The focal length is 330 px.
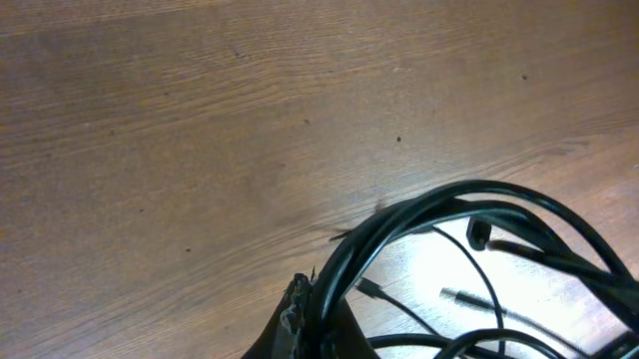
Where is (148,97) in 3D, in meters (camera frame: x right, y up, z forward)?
(-0.159, 0.077, 0.298)

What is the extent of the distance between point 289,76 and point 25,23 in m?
0.226

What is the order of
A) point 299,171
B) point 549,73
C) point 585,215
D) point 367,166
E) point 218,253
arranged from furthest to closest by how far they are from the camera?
point 585,215 → point 549,73 → point 367,166 → point 299,171 → point 218,253

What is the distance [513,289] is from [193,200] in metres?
0.428

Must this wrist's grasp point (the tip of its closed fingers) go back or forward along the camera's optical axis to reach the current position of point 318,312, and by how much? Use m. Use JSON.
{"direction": "back", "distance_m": 0.024}

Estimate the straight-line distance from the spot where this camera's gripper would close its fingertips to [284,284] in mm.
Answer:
261

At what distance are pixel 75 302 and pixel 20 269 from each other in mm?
51

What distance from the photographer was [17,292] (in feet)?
0.891

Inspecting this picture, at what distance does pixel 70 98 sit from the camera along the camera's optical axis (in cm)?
28.0

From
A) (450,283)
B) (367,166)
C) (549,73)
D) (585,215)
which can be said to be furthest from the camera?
(585,215)

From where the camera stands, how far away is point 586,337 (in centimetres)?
48.8

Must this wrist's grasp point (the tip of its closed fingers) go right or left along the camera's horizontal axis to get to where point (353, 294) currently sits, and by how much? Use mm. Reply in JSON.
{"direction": "right", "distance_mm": 39}

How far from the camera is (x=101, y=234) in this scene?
0.289m

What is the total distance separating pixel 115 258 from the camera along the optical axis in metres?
0.293

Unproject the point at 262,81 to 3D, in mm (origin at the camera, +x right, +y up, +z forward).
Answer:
(-59, 101, 330)

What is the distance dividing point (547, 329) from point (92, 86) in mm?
634

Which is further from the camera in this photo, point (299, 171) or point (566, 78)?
point (566, 78)

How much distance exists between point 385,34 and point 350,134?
0.124m

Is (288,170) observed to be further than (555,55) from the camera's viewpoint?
No

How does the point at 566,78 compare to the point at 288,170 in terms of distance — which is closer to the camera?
the point at 288,170

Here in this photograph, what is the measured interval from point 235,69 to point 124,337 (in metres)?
0.275

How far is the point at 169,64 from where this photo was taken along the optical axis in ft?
0.995

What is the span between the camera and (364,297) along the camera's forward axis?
37.1 cm

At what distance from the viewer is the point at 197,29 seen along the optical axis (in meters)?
0.310

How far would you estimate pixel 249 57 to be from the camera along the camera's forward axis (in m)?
0.325

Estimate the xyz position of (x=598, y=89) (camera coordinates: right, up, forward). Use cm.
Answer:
(41.8, 13.7, 48.2)

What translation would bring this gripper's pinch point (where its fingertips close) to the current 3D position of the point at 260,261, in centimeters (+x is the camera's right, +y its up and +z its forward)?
(-6.1, -5.0, 23.8)
